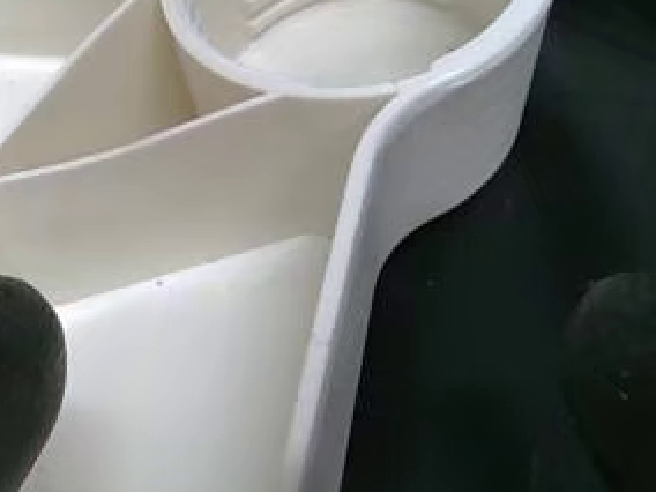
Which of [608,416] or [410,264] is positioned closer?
[608,416]

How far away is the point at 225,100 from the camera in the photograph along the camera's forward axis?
0.455ft

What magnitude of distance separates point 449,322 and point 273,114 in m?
0.044

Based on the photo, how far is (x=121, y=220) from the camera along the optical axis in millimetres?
138

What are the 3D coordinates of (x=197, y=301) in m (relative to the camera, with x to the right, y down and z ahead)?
(-0.020, 0.008, 0.141)

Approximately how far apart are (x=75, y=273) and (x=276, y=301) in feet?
0.105

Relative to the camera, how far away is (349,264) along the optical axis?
4.38 inches

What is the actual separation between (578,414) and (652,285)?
1.5cm

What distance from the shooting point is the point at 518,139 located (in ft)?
0.535

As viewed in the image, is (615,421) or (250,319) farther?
(250,319)

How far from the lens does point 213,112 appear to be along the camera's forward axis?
13.7 centimetres

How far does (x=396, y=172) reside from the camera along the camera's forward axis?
13.5 cm

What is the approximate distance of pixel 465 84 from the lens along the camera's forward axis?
129 mm

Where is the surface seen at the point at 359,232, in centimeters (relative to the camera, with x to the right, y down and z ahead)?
(0.4, -0.2, 11.4)

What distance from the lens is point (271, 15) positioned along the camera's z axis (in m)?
0.175

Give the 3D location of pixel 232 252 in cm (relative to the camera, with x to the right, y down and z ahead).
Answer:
(-1.5, 0.1, 14.4)

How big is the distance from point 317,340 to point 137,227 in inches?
1.79

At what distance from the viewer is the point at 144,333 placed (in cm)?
14.0

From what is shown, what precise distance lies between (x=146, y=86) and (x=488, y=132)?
0.057 m

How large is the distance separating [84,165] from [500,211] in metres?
0.068

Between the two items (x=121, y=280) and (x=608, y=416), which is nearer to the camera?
(x=608, y=416)
